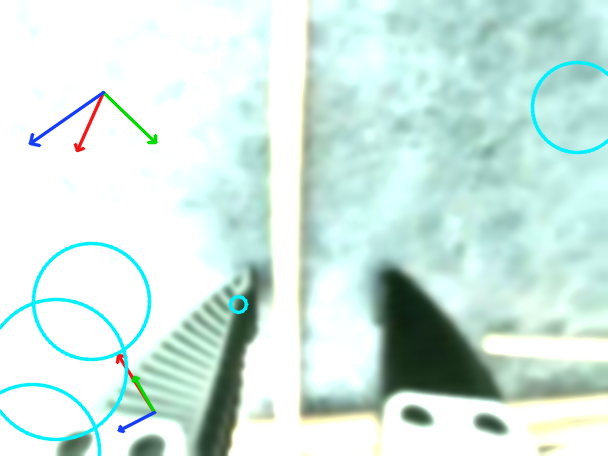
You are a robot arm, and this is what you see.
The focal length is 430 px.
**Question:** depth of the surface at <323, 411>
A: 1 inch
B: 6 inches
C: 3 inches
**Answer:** B

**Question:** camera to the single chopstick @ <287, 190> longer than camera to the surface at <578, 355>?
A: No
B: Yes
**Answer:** A

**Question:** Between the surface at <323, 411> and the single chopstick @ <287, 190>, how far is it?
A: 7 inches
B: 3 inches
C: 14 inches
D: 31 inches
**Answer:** B

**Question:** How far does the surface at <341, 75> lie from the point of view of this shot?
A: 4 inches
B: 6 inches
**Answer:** A

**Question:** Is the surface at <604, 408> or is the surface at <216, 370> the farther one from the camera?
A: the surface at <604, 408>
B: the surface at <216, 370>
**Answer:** A

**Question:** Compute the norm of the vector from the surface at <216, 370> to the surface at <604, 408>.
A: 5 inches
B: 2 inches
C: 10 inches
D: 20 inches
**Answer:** A

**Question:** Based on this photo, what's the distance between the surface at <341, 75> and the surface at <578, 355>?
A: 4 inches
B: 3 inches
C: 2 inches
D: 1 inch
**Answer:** A

